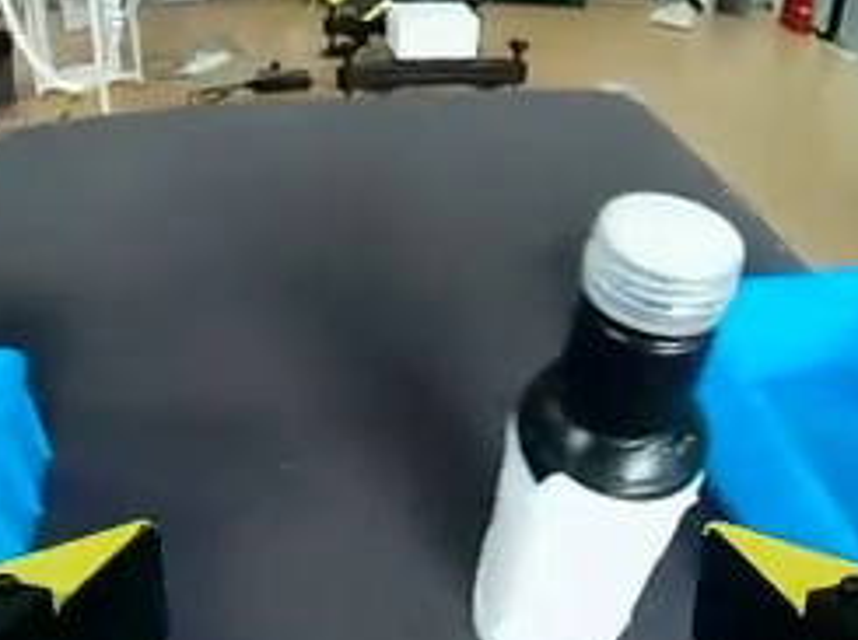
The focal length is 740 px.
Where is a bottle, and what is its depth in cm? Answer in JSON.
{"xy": [600, 473], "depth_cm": 20.0}
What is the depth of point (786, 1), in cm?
393.0
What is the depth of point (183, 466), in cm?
34.4
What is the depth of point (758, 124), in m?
2.75
